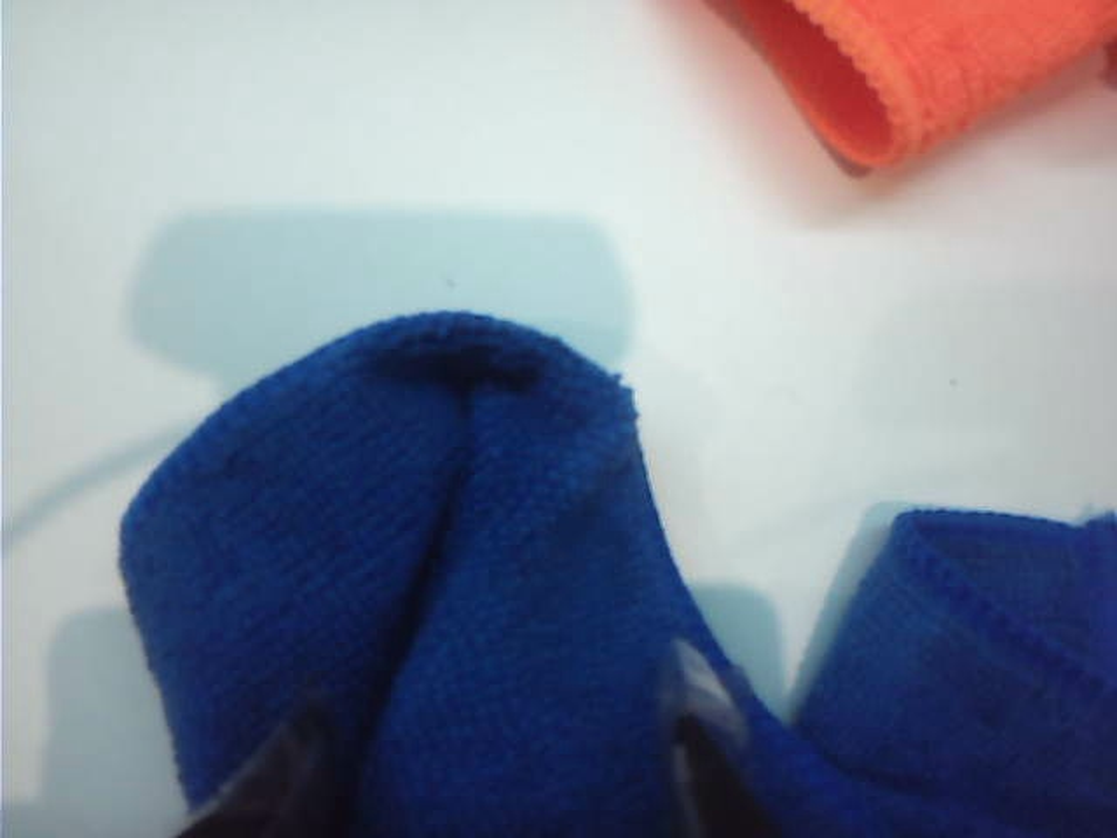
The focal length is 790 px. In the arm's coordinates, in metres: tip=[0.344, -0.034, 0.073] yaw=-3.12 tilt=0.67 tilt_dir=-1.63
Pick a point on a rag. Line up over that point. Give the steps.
Rag: pixel (438, 592)
Where the gripper would land: (496, 731)
Gap right in the image: about -0.009 m
Gap up in the image: about 0.016 m
Image right, in the arm's axes = (cos(yaw), sin(yaw)) = (cos(-3.12), sin(-3.12)) = (-1.000, -0.022)
Image up, in the arm's axes = (-sin(yaw), cos(yaw)) = (0.022, -1.000)
Move = gap right * image right + gap up * image up = -0.009 * (-1.000, -0.022) + 0.016 * (0.022, -1.000) = (0.009, -0.016) m
New position = tip + move = (0.344, -0.034) + (0.009, -0.016) = (0.353, -0.050) m
Distance to move = sqrt(0.009^2 + (-0.016)^2) = 0.018 m
Already lined up (within 0.02 m)? 0.018 < 0.02, so yes
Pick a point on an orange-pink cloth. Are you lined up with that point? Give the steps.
Orange-pink cloth: pixel (908, 70)
Where the gripper would land: (496, 731)
Gap right in the image: about 0.060 m
Gap up in the image: about 0.099 m
Image right, in the arm's axes = (cos(yaw), sin(yaw)) = (cos(-3.12), sin(-3.12)) = (-1.000, -0.022)
Image up, in the arm's axes = (-sin(yaw), cos(yaw)) = (0.022, -1.000)
Move = gap right * image right + gap up * image up = 0.060 * (-1.000, -0.022) + 0.099 * (0.022, -1.000) = (-0.058, -0.100) m
New position = tip + move = (0.344, -0.034) + (-0.058, -0.100) = (0.286, -0.134) m
Distance to move = sqrt((-0.058)^2 + (-0.100)^2) = 0.116 m
Lined up (within 0.02 m)? 0.116 >= 0.02, so no
